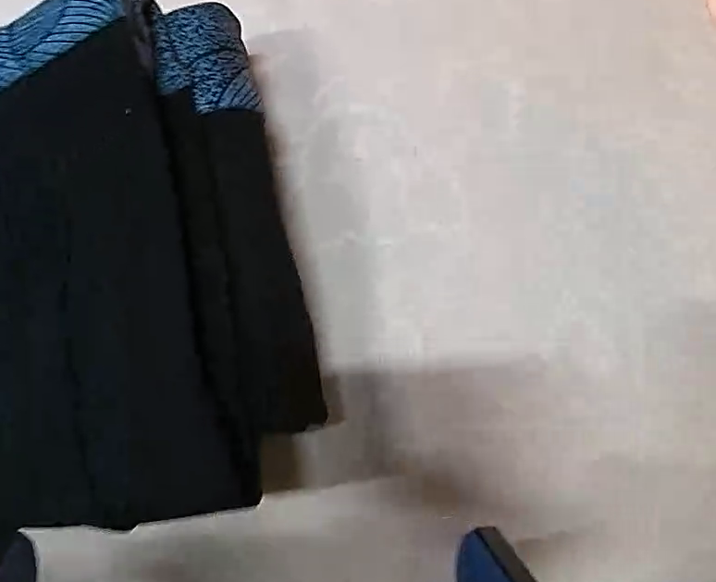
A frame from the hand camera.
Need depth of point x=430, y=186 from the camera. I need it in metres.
0.23 metres, roughly.
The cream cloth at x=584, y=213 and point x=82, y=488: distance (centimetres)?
About 21 centimetres.
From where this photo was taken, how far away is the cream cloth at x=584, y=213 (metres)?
I'd say 0.22 metres.
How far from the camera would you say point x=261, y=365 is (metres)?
The camera is 0.14 metres from point x=261, y=365.
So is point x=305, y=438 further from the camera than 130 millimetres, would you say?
Yes
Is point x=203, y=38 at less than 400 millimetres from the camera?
Yes
